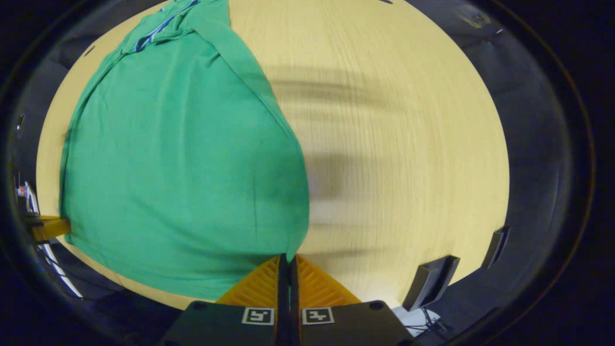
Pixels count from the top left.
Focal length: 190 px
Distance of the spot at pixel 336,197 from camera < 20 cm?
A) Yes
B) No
A
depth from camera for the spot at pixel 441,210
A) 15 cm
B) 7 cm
A
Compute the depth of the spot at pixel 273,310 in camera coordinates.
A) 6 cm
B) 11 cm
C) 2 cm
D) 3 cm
A
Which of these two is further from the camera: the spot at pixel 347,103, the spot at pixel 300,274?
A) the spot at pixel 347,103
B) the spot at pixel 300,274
A
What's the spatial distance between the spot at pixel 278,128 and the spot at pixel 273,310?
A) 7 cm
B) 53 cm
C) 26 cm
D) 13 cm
D
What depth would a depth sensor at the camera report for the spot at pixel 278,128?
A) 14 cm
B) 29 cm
A
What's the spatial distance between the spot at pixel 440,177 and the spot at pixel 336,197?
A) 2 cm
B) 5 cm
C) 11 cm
C
